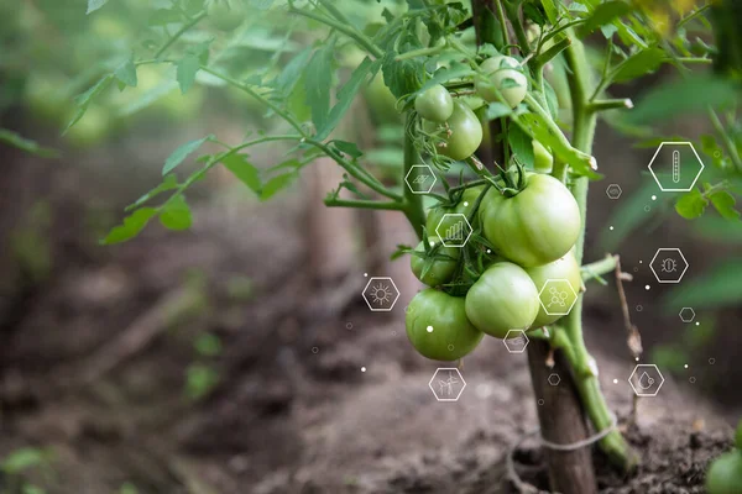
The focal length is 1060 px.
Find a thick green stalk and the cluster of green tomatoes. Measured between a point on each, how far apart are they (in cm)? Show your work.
Thick green stalk: at (573, 318), depth ≈ 89.8 cm
Cluster of green tomatoes: at (502, 226), depth ≈ 72.9 cm
Offset in the image plane ≈ 11.0 cm
Depth offset = 89.8 − 72.9 = 16.9 cm
Straight-line distance = √(offset in the image plane² + depth offset²) = √(11.0² + 16.9²) = 20.2 cm
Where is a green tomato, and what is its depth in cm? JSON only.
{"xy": [532, 221], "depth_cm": 71.4}
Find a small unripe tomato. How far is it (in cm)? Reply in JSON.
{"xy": [440, 326], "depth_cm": 75.2}
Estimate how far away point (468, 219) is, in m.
0.771
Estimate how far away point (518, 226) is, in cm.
71.9
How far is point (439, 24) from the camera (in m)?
0.743
